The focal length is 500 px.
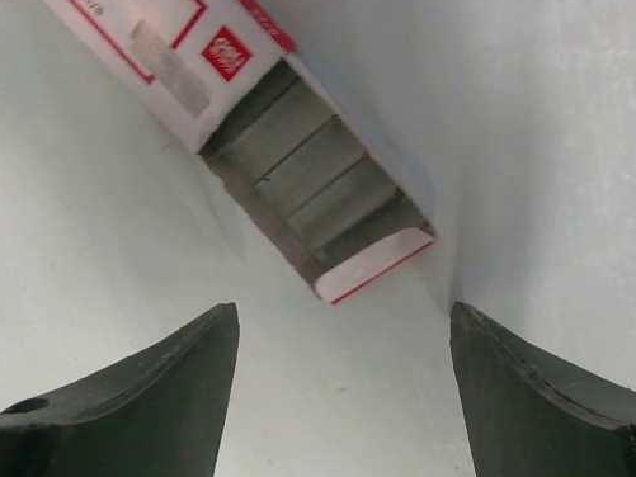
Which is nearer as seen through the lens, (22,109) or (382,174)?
(382,174)

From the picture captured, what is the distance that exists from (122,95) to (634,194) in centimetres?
14.5

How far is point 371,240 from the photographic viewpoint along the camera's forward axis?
0.142 meters

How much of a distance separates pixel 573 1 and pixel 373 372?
12.0cm

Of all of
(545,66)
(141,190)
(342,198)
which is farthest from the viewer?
(141,190)

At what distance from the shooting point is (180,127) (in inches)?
5.73

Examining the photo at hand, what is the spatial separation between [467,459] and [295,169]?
11.8cm

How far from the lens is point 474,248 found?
0.459 ft

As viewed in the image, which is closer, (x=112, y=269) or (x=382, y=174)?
(x=382, y=174)

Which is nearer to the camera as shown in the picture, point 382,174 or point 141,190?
point 382,174

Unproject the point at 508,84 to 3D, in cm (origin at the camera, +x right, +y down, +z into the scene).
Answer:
(4.7, -3.8, 12.1)

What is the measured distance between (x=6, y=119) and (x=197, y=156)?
0.226 ft

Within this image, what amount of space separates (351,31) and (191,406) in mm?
97

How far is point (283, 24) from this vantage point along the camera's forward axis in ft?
0.430

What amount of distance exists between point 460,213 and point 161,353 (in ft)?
0.280

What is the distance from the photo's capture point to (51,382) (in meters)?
0.214

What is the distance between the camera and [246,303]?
169 mm

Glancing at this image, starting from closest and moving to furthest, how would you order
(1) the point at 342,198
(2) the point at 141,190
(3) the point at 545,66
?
(3) the point at 545,66
(1) the point at 342,198
(2) the point at 141,190

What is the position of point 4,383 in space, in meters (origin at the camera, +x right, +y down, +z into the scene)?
(-0.139, 0.064, 0.223)

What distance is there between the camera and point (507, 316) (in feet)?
0.476

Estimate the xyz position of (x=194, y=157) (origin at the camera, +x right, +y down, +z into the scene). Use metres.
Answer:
(-0.037, -0.024, 0.153)

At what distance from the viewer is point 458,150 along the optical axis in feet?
0.429

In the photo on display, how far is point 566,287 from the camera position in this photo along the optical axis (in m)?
0.136
